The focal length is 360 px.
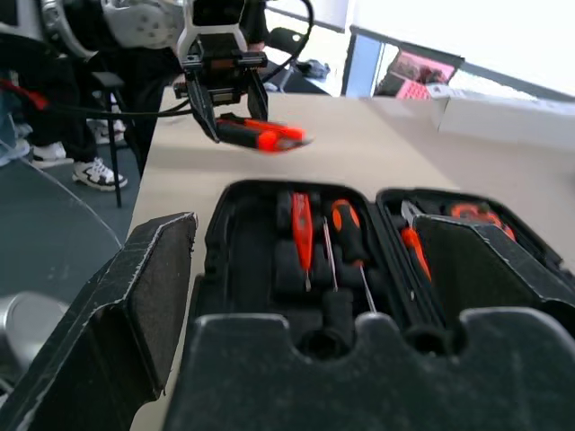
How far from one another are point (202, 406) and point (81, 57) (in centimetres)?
41.2

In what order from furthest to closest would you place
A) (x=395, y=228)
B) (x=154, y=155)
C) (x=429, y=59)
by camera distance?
(x=429, y=59), (x=154, y=155), (x=395, y=228)

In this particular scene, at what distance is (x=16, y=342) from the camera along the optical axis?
322mm

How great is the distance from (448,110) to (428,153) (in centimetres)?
13.0

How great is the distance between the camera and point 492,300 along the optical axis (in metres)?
0.07

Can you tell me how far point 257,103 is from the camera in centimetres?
34.5

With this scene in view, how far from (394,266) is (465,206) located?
0.14 m

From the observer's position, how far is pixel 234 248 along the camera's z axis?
29.5 centimetres

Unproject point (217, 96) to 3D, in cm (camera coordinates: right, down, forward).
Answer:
(-6.4, -11.3, 34.5)

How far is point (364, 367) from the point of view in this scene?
4.4cm

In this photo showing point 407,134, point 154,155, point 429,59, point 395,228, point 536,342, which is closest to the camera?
point 536,342

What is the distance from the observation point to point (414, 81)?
1.09 meters

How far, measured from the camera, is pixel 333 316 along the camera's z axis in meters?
0.23

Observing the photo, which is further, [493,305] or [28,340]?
[28,340]

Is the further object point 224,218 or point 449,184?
point 449,184

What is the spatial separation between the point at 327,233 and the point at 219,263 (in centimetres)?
10.3

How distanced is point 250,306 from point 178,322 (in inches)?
6.71

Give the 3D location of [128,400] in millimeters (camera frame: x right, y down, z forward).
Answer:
(-28, 33, 62)

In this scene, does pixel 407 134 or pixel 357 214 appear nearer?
pixel 357 214

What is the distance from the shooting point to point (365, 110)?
690 millimetres

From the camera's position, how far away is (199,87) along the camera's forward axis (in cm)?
31.8

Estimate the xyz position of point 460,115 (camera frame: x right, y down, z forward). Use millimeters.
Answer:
(306, -168, 613)
